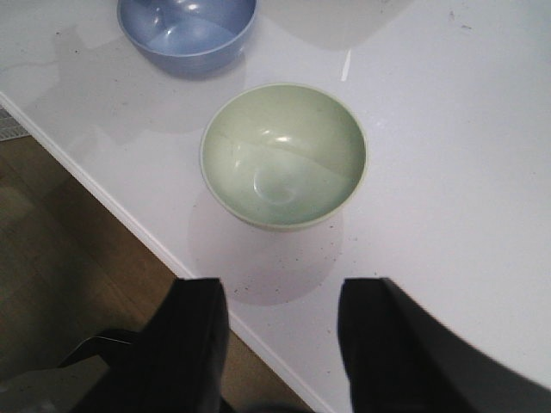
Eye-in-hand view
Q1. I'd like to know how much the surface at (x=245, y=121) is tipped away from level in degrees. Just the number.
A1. 65

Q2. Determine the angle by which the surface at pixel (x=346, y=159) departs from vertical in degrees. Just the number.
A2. 28

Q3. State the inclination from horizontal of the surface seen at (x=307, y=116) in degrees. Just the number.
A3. 70

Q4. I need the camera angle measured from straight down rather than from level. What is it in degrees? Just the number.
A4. 24

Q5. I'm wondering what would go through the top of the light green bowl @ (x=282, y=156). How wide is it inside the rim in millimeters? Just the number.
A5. 119

